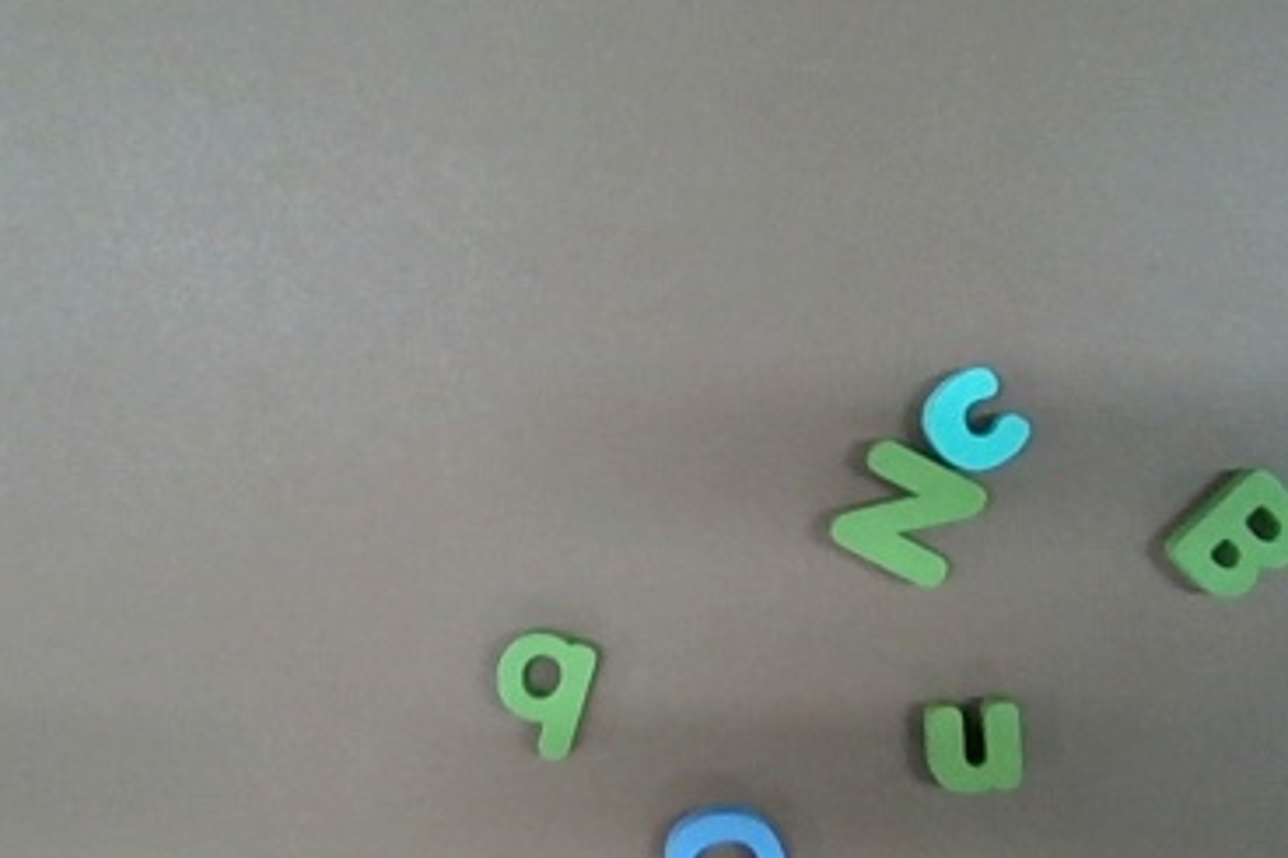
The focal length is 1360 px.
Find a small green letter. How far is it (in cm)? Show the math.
Position in the image: (551, 705)
Edges: (500, 680), (587, 706)
Size in pixels = sqrt((587 - 500)**2 + (706 - 680)**2) = 91 px
Real size ~ 2.4 cm
Distance = focal length * real size / size in pixels = 1360 * 2.4 / 91 = 35.9 cm
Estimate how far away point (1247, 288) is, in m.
0.341
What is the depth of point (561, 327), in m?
0.348
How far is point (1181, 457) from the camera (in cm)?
34.9
